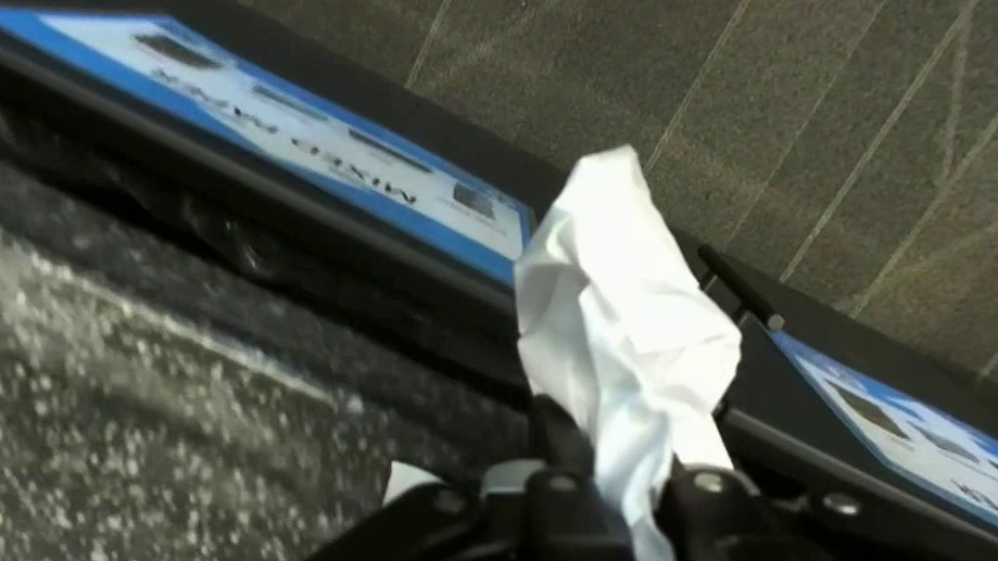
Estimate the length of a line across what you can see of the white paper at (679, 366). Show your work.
Physical size ≈ 3.4 cm
Edge pixels: (577, 423), (738, 334)
Size in the image = √((738 − 577)² + (423 − 334)²) = 184 px
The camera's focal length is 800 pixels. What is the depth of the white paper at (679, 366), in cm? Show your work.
Depth = focal length × physical size ÷ size in the image = 800 × 3.4 ÷ 184 = 14.8 cm
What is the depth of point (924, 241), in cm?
99.5
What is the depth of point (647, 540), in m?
0.14
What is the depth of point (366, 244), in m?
0.35
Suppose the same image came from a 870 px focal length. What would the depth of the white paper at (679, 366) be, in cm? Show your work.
Depth = focal length × physical size ÷ size in the image = 870 × 3.4 ÷ 184 = 16.1 cm
